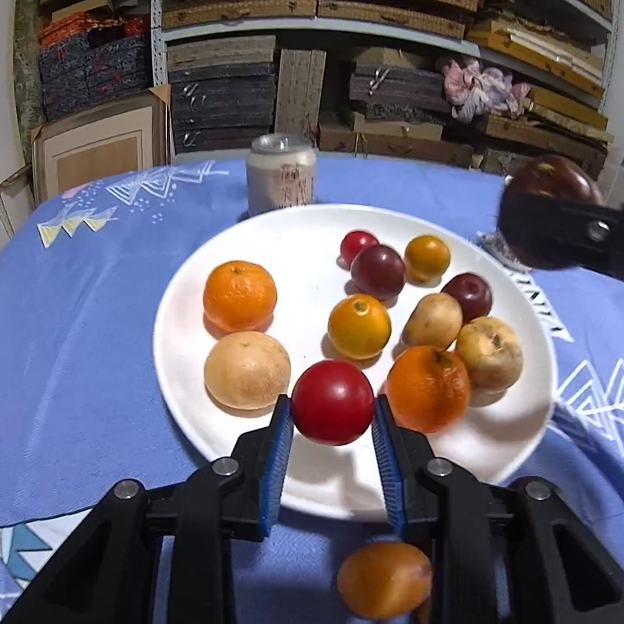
The arm sets a ruler down so it separates the orange fruit at pixel <239, 301> from the yellow fruit at pixel <358, 325>. Which side of the ruler is the orange fruit at pixel <239, 301> on in the image, left or right?
(1) right (2) left
Answer:
(2) left
Suppose the dark fruit at pixel <379, 271> and the orange fruit at pixel <239, 301> swapped positions. From the camera's view, which side of the orange fruit at pixel <239, 301> would the dark fruit at pixel <379, 271> sit on, left or right?
(1) right (2) left
Answer:
(2) left
